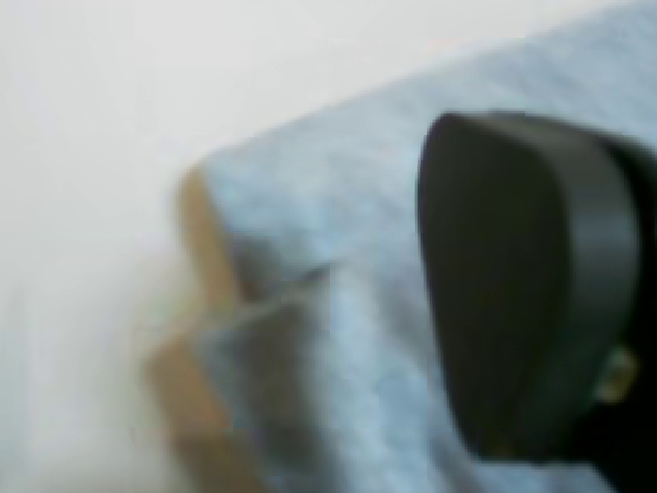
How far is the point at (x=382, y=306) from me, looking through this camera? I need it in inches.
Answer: 7.5 inches
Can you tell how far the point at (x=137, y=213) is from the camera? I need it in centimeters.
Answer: 20.4 centimeters
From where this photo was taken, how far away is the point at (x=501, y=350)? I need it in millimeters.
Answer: 84 millimeters
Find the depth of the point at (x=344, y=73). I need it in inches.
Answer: 7.5 inches
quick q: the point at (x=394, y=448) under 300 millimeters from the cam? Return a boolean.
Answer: true
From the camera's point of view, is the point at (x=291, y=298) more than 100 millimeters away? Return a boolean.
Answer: true
